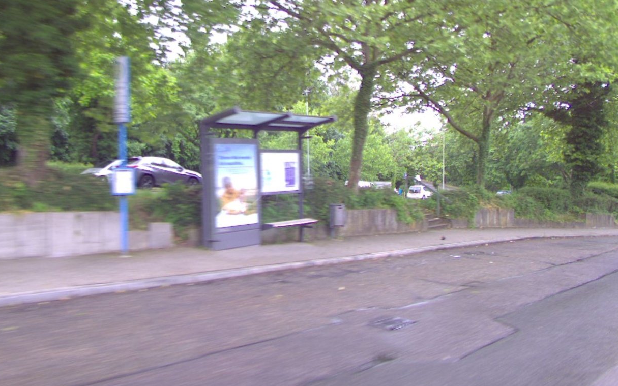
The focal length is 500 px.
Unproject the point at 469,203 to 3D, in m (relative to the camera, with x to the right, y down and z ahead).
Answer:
(6.08, 0.40, 20.49)

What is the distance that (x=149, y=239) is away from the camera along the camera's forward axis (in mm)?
9768

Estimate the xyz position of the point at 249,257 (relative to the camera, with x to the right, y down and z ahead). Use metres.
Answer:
(-1.15, 1.20, 9.72)

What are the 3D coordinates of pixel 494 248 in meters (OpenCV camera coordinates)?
(5.01, 1.45, 14.68)

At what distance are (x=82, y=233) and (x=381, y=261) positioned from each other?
242 inches

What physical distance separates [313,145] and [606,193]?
35654 mm

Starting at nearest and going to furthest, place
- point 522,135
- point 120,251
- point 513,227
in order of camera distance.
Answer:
point 120,251
point 513,227
point 522,135

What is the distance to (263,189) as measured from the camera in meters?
11.7

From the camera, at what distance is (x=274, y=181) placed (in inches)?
471

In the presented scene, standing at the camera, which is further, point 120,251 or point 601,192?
point 601,192

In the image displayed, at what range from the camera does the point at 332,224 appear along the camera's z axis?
13473 millimetres

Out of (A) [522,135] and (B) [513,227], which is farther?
(A) [522,135]

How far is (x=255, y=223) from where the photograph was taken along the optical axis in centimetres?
1131

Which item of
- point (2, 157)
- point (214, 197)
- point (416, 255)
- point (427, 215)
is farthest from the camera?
point (2, 157)

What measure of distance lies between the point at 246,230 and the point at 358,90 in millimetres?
6260

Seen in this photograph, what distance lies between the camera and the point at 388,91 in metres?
22.6

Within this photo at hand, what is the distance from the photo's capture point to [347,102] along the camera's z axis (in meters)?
22.4

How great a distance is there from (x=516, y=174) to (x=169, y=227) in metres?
70.7

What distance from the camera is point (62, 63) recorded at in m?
8.23

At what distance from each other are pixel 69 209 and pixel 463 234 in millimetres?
12301

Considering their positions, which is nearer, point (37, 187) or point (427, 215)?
point (37, 187)

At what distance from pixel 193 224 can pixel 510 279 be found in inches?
246

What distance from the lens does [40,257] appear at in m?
8.03
